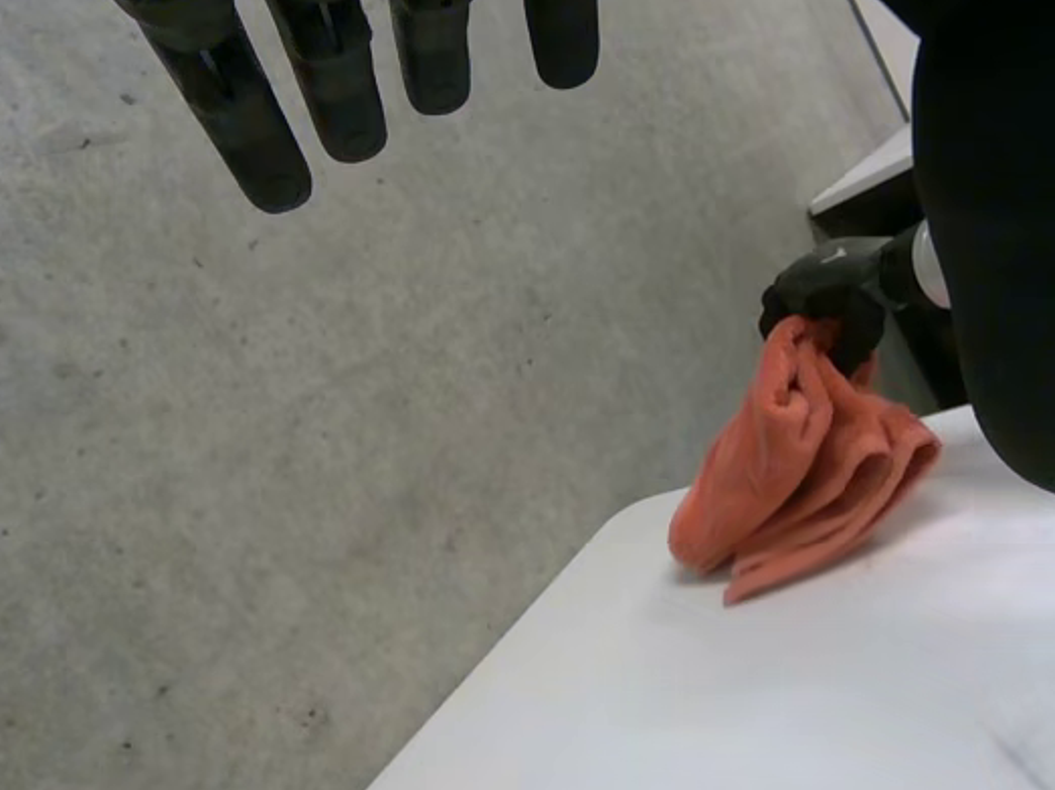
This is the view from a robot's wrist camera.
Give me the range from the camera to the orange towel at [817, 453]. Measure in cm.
About 59.0 centimetres.

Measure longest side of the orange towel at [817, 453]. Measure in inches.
8.3 inches.

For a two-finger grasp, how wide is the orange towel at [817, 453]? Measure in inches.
I'd estimate 5.2 inches.

